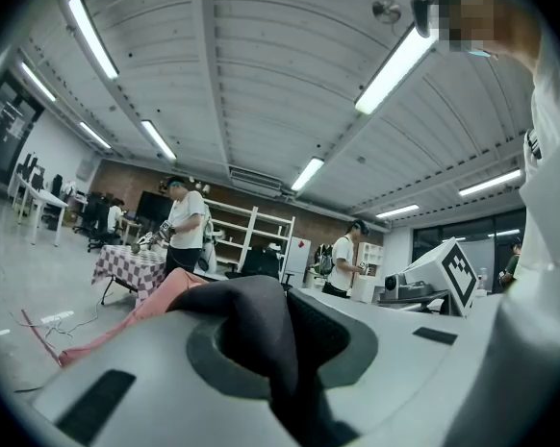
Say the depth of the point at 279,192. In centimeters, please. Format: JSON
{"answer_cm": 386.7}
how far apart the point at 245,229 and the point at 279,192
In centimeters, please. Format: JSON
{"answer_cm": 132.7}
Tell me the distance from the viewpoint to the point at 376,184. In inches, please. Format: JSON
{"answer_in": 114.0}
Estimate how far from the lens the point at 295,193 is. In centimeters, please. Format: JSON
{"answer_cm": 403.7}
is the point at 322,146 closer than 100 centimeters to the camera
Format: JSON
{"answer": false}
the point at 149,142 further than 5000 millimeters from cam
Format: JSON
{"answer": false}
